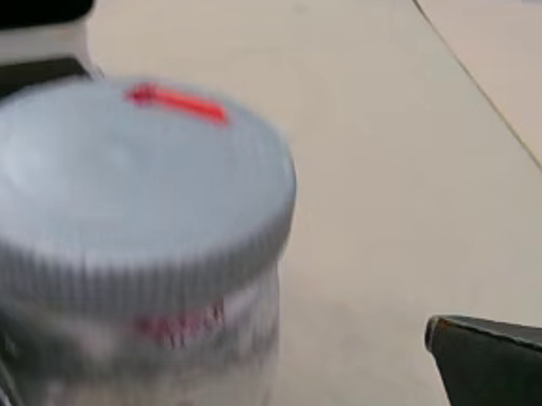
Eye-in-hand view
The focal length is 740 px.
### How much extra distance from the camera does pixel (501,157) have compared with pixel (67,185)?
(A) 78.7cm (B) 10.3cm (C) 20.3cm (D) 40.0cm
(D) 40.0cm

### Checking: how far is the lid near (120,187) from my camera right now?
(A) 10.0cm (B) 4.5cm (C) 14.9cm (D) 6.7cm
(A) 10.0cm

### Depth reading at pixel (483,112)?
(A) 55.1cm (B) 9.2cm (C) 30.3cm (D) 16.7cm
(A) 55.1cm

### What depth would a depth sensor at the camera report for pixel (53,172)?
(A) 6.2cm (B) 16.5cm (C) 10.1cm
(C) 10.1cm

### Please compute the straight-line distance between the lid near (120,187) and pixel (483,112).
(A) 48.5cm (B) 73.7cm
(A) 48.5cm

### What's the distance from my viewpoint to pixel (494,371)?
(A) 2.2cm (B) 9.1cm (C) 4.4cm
(B) 9.1cm

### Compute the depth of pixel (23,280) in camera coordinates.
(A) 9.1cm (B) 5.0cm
(A) 9.1cm

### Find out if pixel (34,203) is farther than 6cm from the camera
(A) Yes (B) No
(A) Yes

